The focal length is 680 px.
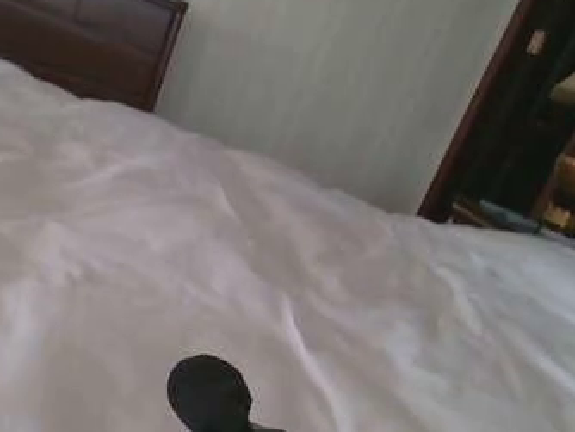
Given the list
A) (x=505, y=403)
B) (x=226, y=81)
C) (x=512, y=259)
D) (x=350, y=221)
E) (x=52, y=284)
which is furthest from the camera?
(x=226, y=81)

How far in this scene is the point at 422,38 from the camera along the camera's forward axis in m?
3.443

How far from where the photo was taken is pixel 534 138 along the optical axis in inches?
139.04

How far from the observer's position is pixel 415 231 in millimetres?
1370

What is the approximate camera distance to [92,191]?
0.710 metres

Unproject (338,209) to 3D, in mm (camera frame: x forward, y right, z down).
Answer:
(1234, 87, -10)

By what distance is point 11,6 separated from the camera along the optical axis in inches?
97.37

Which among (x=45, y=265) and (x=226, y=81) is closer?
(x=45, y=265)

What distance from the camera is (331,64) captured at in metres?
3.366

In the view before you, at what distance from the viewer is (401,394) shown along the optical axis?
52.3cm

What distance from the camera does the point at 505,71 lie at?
135.06 inches

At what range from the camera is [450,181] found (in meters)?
3.535

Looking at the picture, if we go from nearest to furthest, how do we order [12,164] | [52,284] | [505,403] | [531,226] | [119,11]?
[52,284] < [505,403] < [12,164] < [531,226] < [119,11]

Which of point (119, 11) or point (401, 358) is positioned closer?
point (401, 358)

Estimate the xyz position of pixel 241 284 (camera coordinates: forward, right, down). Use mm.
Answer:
(586, -40, 60)

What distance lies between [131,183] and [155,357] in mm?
402

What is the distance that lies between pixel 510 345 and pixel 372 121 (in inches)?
108.15

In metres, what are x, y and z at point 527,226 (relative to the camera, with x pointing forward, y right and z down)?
(2.273, 0.752, 0.039)

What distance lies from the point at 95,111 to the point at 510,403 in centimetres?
79.8

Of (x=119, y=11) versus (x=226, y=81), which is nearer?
(x=119, y=11)

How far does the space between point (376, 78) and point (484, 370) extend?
2.910 m

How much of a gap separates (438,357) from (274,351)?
0.206 meters

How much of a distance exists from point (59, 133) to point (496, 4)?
3.007 m
